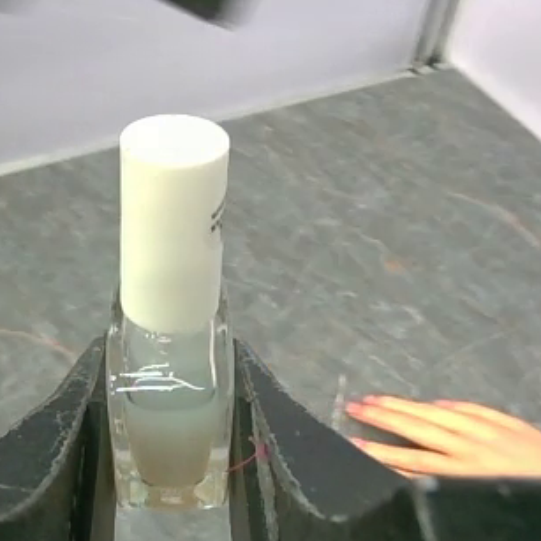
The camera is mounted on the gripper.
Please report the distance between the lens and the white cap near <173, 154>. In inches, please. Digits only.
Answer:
3.7
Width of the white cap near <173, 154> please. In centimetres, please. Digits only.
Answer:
1.5
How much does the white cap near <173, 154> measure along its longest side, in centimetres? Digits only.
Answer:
3.3
